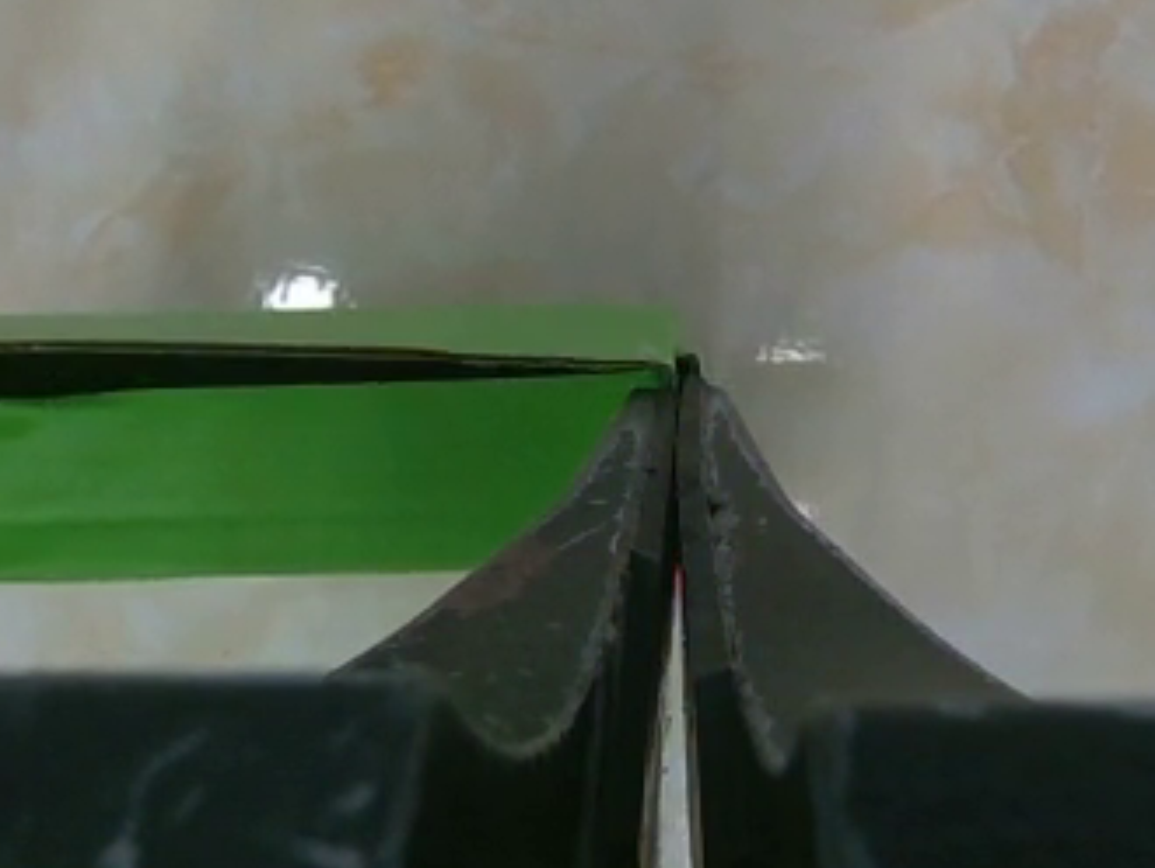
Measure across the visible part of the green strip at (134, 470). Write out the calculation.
Real size ≈ 2.2 cm
Opposite edges: (133, 393), (136, 575)
Size in pixels = √((136 − 133)² + (575 − 393)²) = 182 px
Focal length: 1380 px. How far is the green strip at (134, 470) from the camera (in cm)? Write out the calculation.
Distance from the camera = focal length × real size ÷ size in pixels = 1380 × 2.2 ÷ 182 = 16.7 cm
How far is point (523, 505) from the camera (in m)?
0.157
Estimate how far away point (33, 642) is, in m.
0.259
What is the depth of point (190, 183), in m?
0.266
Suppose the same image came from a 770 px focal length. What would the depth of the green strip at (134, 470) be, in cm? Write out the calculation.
Distance from the camera = focal length × real size ÷ size in pixels = 770 × 2.2 ÷ 182 = 9.3 cm
